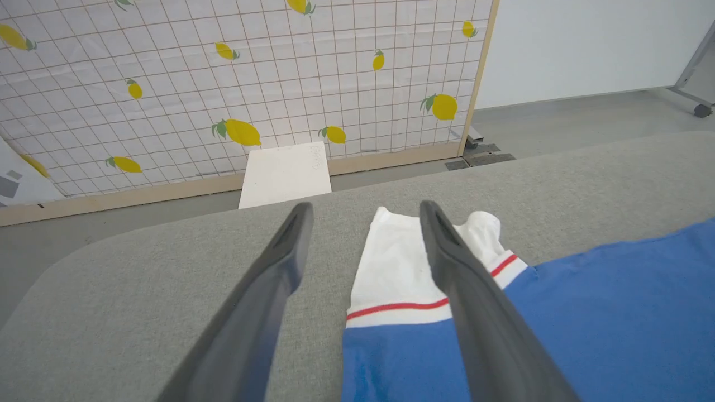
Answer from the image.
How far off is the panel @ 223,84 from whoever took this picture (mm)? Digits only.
660
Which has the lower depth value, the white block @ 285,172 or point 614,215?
point 614,215
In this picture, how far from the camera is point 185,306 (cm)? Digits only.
23.7
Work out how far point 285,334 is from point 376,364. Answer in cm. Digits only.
7.4
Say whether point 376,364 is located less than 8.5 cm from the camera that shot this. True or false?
False
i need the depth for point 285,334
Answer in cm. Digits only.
21.3
